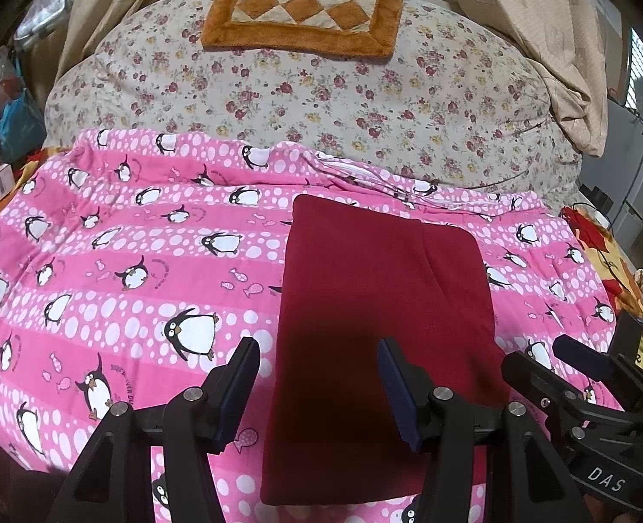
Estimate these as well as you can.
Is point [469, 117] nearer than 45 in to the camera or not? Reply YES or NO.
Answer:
YES
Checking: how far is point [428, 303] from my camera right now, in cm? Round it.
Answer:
The camera is 19 cm from point [428, 303].
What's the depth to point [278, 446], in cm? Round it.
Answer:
It's 12 cm away.
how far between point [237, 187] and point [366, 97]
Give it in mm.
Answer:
~314 mm
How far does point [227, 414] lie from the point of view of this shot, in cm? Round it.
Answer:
I'd say 7 cm.
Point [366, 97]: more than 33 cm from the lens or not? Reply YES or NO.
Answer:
YES
